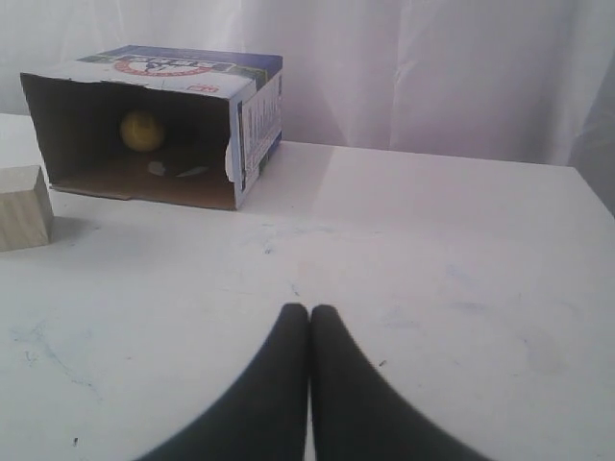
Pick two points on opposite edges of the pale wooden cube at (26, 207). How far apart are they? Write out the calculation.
Real span ≈ 8.4 cm
Edges: (26, 166), (26, 248)
Apparent span = 248 - 166 = 82 px
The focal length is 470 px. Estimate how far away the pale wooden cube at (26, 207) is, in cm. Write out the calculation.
Depth = focal length * real span / apparent span = 470 * 8.4 / 82 = 48.1 cm
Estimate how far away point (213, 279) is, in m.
0.435
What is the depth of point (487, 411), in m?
0.319
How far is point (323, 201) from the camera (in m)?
0.571
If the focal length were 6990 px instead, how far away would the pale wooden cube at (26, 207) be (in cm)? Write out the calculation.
Depth = focal length * real span / apparent span = 6990 * 8.4 / 82 = 716.0 cm
